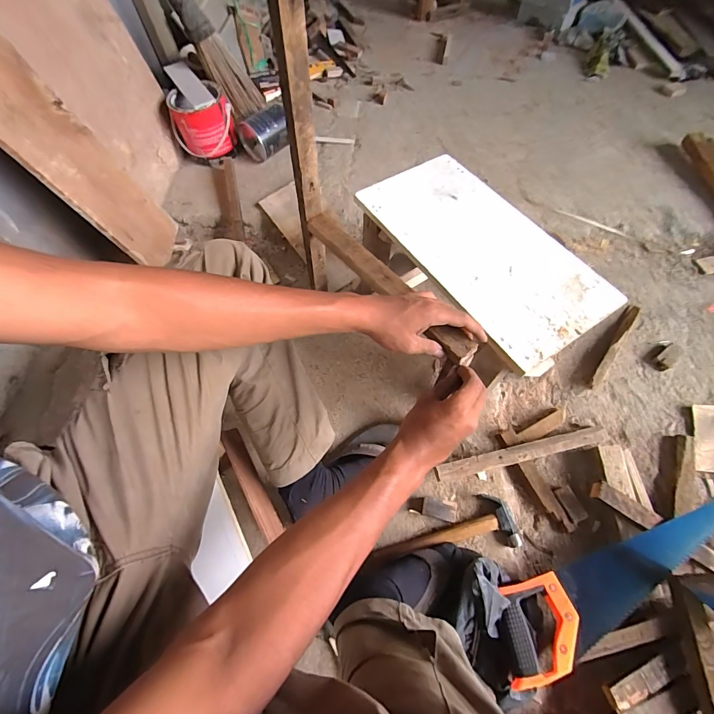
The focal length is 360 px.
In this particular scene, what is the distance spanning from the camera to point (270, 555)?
0.311 meters

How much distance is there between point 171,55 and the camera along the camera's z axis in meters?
1.105

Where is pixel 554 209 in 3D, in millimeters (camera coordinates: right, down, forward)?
(503, -377, 924)

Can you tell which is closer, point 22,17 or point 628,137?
point 22,17

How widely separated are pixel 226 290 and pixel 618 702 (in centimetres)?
72.3

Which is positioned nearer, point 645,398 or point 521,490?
point 521,490

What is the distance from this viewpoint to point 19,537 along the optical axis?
0.742ft

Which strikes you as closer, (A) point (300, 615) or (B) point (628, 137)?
(A) point (300, 615)

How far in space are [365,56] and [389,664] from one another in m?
1.678

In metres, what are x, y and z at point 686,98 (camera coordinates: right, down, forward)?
(1.024, -0.802, 1.125)

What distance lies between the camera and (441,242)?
58.5 cm

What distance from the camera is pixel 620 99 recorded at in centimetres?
113.3

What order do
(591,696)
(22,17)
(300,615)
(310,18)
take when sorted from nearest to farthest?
(300,615), (591,696), (22,17), (310,18)

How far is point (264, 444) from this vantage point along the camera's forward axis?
0.551 metres

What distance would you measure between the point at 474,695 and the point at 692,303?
94.7 centimetres

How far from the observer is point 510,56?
4.095 ft

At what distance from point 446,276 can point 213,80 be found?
96.9 cm

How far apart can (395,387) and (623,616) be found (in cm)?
51.0

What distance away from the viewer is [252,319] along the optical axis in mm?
353

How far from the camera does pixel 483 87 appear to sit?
3.908ft

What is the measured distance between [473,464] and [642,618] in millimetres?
316

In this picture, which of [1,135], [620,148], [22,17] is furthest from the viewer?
[620,148]

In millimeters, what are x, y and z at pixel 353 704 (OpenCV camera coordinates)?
(-3, 240, 250)
